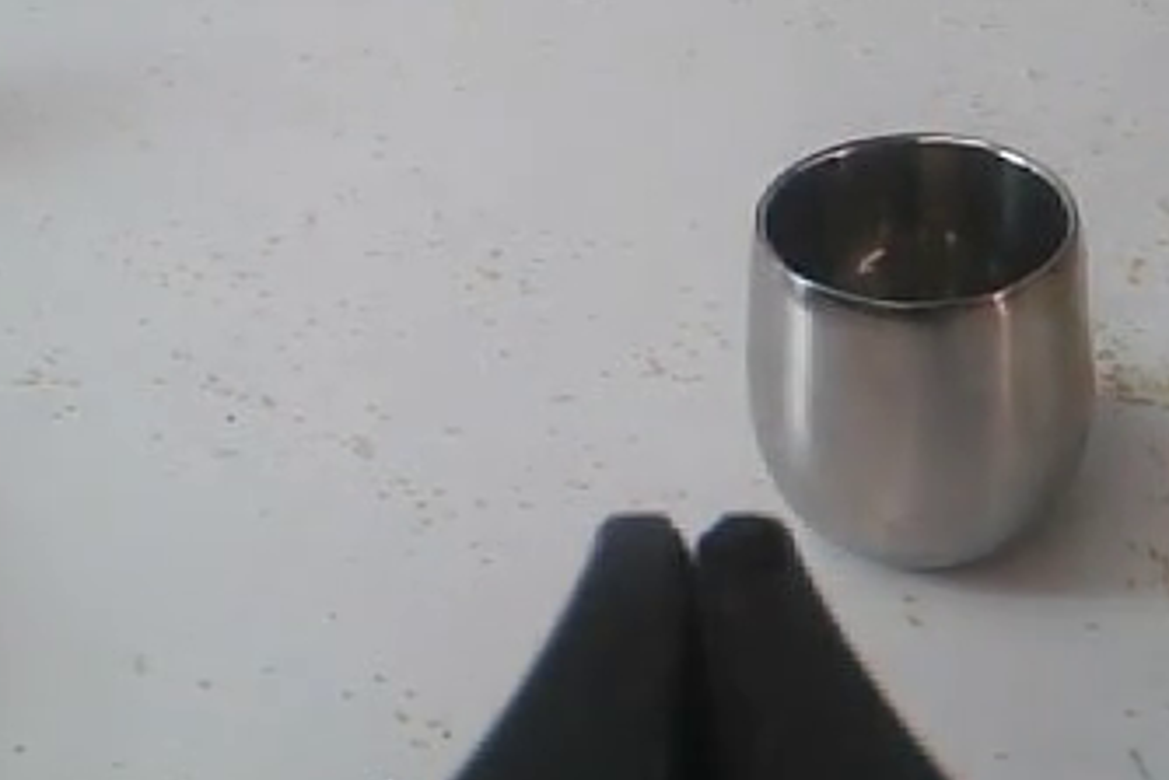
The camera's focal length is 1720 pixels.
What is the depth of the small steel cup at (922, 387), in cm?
37.2
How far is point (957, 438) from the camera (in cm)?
34.3
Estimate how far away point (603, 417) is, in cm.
42.3
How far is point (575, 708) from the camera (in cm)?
8.9
